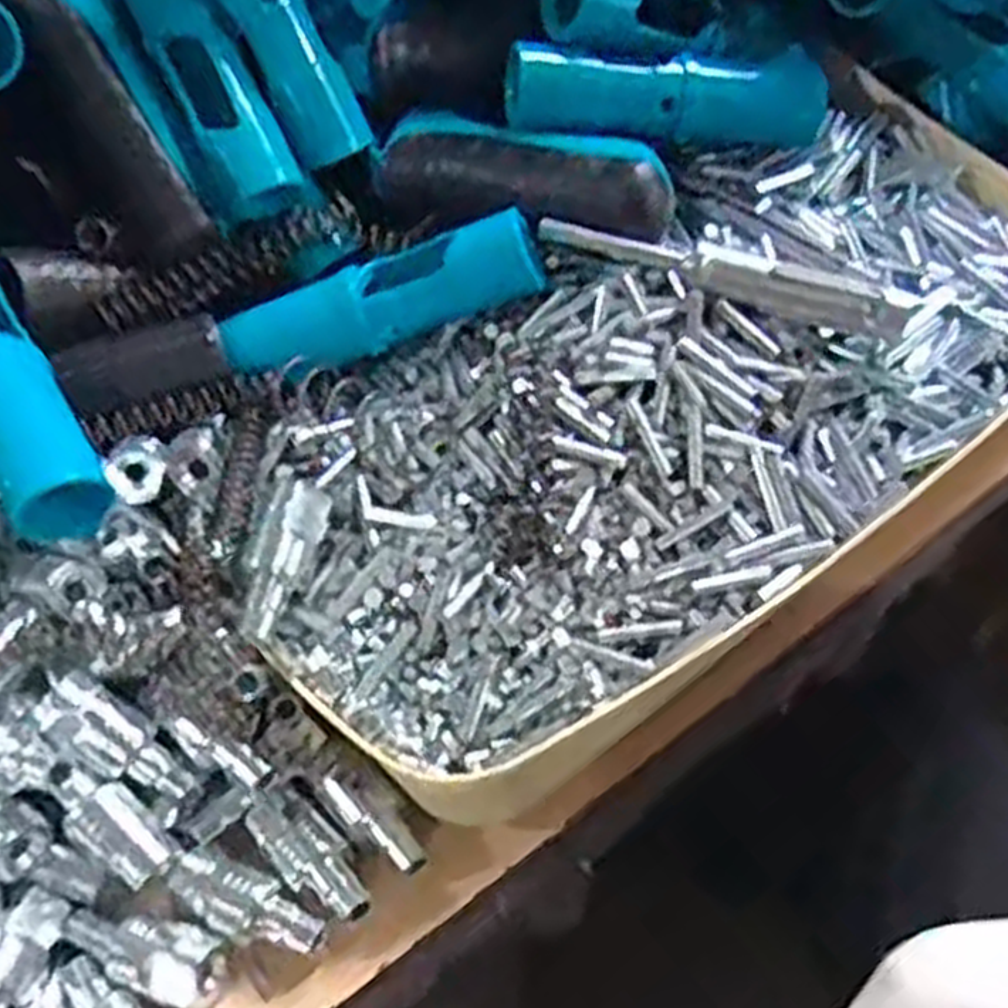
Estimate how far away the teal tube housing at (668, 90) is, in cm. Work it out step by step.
Edge pixels: (504, 94), (829, 100)
Actual size ≈ 12.0 cm
Apparent size = √((829 - 504)² + (100 - 94)²) = 325 px
Focal length ≈ 1110 px
Depth = focal length × actual size / apparent size = 1110 × 12.0 / 325 = 41.0 cm
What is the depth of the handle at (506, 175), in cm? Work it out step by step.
Edge pixels: (376, 161), (675, 193)
Actual size ≈ 10.7 cm
Apparent size = √((675 - 376)² + (193 - 161)²) = 301 px
Depth = focal length × actual size / apparent size = 1110 × 10.7 / 301 = 39.5 cm
